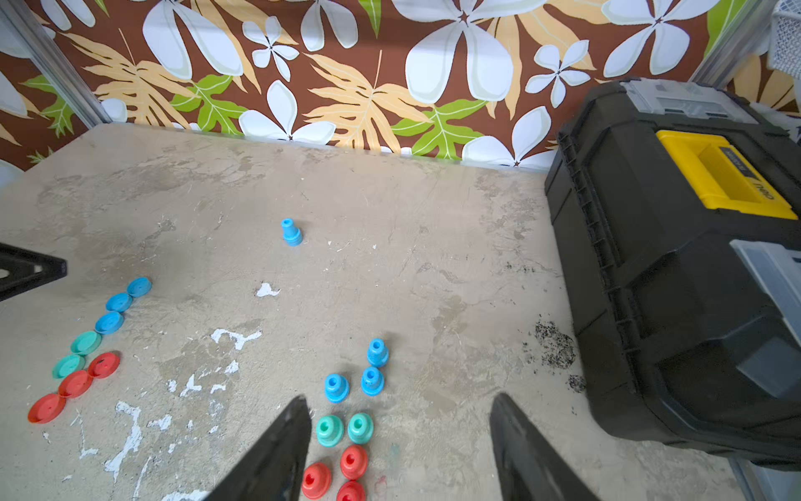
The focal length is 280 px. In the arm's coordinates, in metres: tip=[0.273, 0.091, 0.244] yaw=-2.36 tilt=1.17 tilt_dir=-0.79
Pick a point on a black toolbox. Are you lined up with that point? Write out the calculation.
Black toolbox: at (691, 348)
Where the gripper would land if lowered straight down: (398, 474)
Offset right in the image: about 0.205 m
Offset up in the image: about 0.057 m
Image right, in the arm's axes = (cos(yaw), sin(yaw)) = (cos(-2.36), sin(-2.36)) = (-0.710, -0.704)
Image up, in the arm's axes = (-sin(yaw), cos(yaw)) = (0.704, -0.710)
Move = offset right * image right + offset up * image up = 0.205 * (-0.710, -0.704) + 0.057 * (0.704, -0.710) = (-0.105, -0.185) m
New position = tip + move = (0.273, 0.091) + (-0.105, -0.185) = (0.168, -0.094) m
Length of the move = sqrt((-0.105)^2 + (-0.185)^2) = 0.213 m
Lined up (within 0.02 m)? 0.213 >= 0.02, so no
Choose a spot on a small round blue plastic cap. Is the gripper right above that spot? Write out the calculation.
Small round blue plastic cap: at (293, 237)
Where the gripper would land if lowered straight down: (398, 474)
Offset right in the image: about -0.163 m
Offset up in the image: about 0.267 m
Image right, in the arm's axes = (cos(yaw), sin(yaw)) = (cos(-2.36), sin(-2.36)) = (-0.710, -0.704)
Image up, in the arm's axes = (-sin(yaw), cos(yaw)) = (0.704, -0.710)
Move = offset right * image right + offset up * image up = -0.163 * (-0.710, -0.704) + 0.267 * (0.704, -0.710) = (0.304, -0.075) m
New position = tip + move = (0.273, 0.091) + (0.304, -0.075) = (0.577, 0.016) m
Length of the move = sqrt(0.304^2 + (-0.075)^2) = 0.313 m
Lined up (within 0.02 m)? 0.313 >= 0.02, so no
